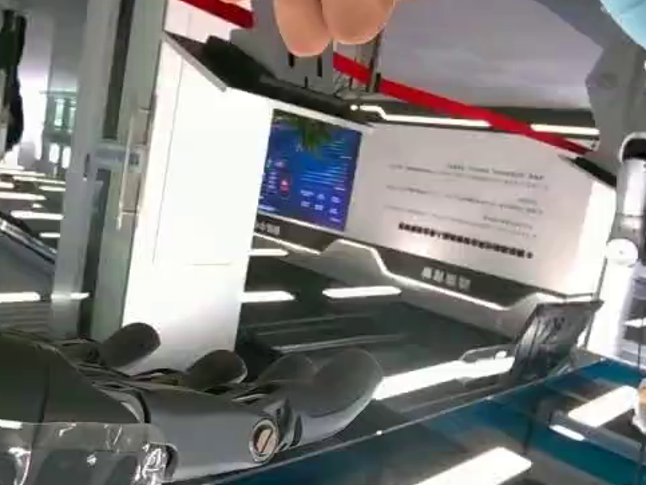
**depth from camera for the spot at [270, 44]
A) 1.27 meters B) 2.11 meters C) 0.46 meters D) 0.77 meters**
A)

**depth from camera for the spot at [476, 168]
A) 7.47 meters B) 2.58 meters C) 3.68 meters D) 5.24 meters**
A)

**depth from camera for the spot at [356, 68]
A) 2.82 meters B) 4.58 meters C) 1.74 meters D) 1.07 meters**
C)

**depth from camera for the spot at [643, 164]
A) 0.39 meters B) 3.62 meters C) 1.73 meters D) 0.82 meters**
C)

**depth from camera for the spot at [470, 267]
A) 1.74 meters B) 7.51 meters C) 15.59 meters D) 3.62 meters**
B)

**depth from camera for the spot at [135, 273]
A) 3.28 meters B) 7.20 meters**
A)

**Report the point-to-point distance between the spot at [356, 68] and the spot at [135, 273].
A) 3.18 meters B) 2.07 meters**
B)

